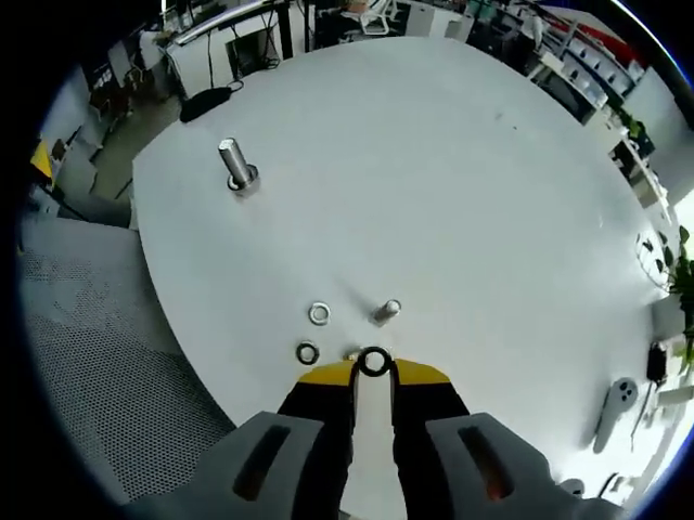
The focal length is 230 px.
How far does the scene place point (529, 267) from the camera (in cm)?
20.9

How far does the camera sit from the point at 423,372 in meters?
0.09

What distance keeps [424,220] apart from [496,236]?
0.08 m

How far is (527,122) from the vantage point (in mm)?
325

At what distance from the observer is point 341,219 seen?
21.0cm

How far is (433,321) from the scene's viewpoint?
184mm

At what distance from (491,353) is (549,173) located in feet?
1.04

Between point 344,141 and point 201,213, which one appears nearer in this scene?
point 201,213

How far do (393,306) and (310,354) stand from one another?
86 mm

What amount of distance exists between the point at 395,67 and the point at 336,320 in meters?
0.48

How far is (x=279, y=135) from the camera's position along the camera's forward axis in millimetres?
247

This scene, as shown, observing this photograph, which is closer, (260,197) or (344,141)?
(260,197)

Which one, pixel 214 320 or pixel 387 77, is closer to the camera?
pixel 214 320

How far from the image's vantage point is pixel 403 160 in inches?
9.49

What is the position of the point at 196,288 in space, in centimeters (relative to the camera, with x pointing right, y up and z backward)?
(-16.0, -2.6, -17.8)

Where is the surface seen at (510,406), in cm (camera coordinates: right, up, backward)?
(14.3, -14.2, -15.8)

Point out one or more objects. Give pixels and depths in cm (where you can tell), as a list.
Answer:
- larger bolt (234, 165): 17.6 cm
- grey mesh chair (98, 358)
- white controller (613, 412)
- dark ring washer (373, 362)
- small threaded stud (387, 312): 13.2 cm
- round white table (455, 184): 23.6 cm

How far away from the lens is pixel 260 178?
222 millimetres
